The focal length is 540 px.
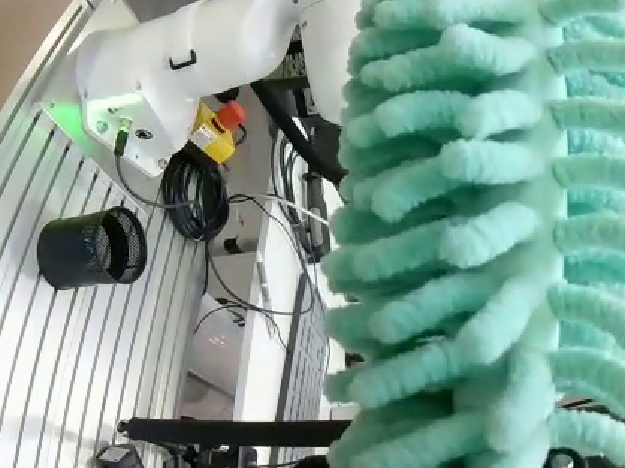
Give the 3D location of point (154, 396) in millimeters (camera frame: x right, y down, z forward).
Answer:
(-221, 224, 708)

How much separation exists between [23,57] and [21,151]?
0.187 meters

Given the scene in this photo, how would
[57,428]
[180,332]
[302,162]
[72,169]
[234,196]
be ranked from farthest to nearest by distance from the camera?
[302,162]
[234,196]
[180,332]
[72,169]
[57,428]

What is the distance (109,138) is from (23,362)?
292mm

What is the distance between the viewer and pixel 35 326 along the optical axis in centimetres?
53.5

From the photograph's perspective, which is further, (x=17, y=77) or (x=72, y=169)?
(x=72, y=169)

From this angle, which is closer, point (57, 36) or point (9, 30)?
point (9, 30)

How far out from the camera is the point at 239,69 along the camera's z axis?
1.911ft

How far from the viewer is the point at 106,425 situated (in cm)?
61.3

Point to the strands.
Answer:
(503, 225)

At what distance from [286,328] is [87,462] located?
408 millimetres

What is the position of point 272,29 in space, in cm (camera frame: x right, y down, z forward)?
(-4.5, -22.0, 55.4)

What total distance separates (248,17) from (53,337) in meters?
0.412

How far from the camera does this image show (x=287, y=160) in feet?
3.224

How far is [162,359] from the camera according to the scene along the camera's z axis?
73.8 centimetres

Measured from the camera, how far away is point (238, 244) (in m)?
0.884

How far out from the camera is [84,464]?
1.847 ft

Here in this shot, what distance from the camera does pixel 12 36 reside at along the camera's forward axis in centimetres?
36.8
